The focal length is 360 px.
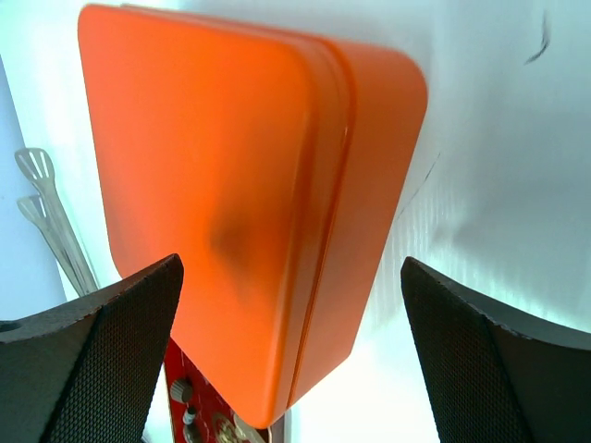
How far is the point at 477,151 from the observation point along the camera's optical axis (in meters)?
0.141

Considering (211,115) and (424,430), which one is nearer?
(211,115)

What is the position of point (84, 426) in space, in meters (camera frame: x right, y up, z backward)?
(-0.049, -0.047, -0.083)

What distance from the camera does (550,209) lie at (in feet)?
0.422

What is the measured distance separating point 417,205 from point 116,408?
0.447ft

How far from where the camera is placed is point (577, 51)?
11.4cm

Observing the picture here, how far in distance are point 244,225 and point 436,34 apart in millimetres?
106

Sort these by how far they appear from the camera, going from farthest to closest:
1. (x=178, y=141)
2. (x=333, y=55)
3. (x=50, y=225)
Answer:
(x=50, y=225) > (x=178, y=141) > (x=333, y=55)

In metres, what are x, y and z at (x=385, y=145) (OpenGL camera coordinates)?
(0.034, 0.028, -0.136)

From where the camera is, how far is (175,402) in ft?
1.314

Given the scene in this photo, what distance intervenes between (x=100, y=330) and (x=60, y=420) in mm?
20

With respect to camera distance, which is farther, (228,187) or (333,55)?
(228,187)

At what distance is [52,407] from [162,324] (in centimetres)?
5.7

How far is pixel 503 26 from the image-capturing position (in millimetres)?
125

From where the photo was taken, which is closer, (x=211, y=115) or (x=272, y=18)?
(x=211, y=115)

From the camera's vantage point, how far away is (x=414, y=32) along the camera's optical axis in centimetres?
14.6

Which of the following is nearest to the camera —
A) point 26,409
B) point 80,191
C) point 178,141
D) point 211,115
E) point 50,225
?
point 26,409

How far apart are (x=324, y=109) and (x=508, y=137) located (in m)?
0.075

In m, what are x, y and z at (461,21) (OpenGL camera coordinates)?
(0.062, 0.075, -0.134)

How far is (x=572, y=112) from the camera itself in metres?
0.118

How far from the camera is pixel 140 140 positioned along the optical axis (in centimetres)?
18.4

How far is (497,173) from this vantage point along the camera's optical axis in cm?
13.8

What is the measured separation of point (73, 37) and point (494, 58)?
0.435 meters
